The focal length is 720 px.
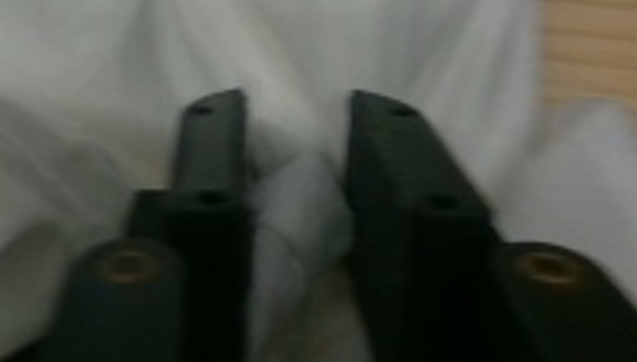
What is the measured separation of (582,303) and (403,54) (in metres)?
0.06

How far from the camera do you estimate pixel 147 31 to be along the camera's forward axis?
0.394 ft

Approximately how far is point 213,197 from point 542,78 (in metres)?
0.08

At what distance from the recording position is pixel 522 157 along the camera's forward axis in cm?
11.7

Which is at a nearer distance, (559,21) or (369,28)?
(369,28)

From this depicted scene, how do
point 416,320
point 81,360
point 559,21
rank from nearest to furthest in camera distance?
point 81,360, point 416,320, point 559,21

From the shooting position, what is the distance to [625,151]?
0.383 feet

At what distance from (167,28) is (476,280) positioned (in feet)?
0.23

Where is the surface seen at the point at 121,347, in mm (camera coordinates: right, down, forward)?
(-17, 14, 60)

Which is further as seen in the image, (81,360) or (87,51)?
(87,51)

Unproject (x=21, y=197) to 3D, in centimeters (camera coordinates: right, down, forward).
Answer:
(-4.4, 0.3, 10.2)

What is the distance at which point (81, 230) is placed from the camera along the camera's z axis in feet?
0.34

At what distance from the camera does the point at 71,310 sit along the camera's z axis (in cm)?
6.4

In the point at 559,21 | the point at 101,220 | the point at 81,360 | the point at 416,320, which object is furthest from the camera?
the point at 559,21

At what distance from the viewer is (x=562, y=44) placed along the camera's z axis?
148 mm

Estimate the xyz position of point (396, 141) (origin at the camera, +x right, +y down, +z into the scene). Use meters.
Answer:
(0.009, -0.005, 0.092)

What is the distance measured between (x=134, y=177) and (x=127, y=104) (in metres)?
0.01

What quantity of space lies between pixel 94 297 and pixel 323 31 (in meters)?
0.07

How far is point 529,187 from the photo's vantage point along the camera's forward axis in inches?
4.38

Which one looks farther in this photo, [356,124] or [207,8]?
[207,8]

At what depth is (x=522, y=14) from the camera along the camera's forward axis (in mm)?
128

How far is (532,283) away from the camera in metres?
0.07
